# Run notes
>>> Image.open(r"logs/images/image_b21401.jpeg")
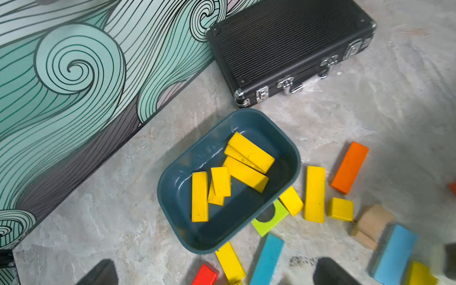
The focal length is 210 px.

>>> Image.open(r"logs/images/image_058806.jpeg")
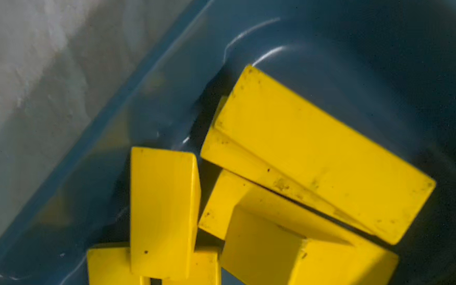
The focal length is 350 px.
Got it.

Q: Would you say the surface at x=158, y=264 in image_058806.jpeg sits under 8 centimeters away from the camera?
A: No.
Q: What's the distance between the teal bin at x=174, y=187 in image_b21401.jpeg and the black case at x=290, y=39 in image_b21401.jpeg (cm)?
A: 37.0 centimeters.
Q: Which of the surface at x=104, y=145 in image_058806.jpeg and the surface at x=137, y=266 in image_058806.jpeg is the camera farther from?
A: The surface at x=137, y=266 in image_058806.jpeg.
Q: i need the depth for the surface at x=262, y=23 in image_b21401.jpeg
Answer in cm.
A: 48.0 centimeters.
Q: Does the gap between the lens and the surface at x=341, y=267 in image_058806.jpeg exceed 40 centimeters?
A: No.
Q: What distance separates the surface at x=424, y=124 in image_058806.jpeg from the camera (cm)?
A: 17.3 centimeters.
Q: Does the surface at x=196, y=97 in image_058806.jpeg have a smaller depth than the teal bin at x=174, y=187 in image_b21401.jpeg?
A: Yes.
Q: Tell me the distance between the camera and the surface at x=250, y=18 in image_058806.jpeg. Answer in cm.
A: 16.1 centimeters.
